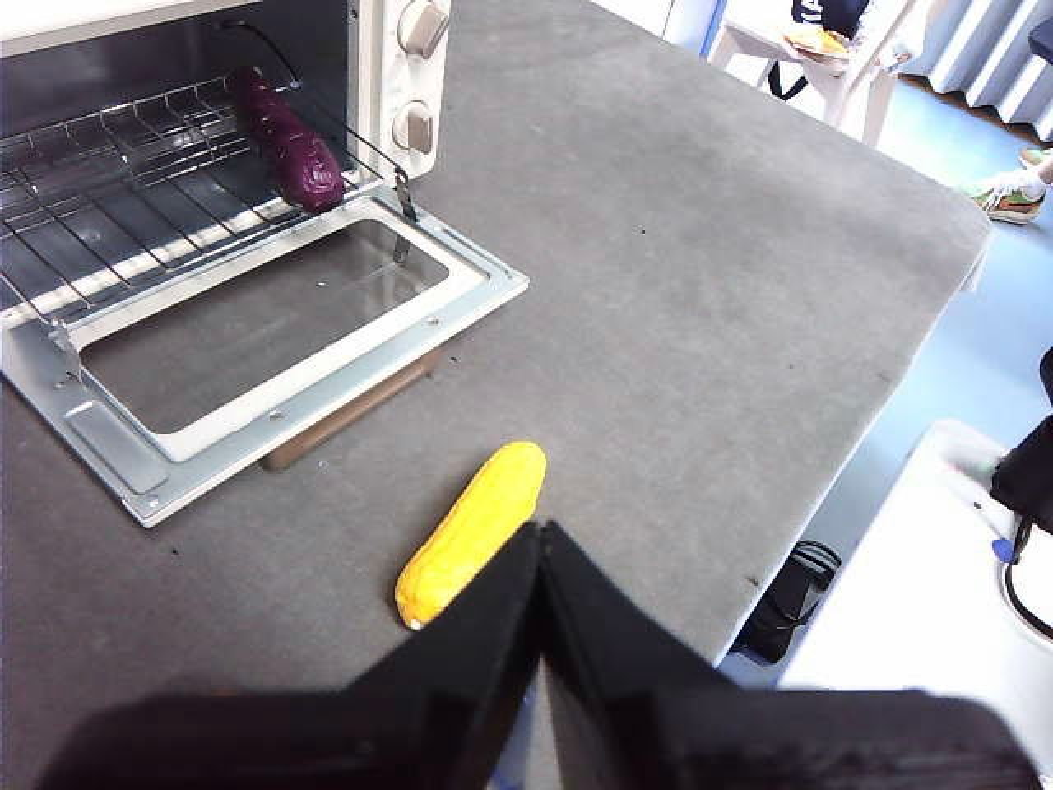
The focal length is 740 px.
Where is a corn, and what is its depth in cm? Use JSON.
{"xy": [491, 509], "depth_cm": 40.9}
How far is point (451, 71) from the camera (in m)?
0.81
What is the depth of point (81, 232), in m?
0.51
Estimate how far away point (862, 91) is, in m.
1.92
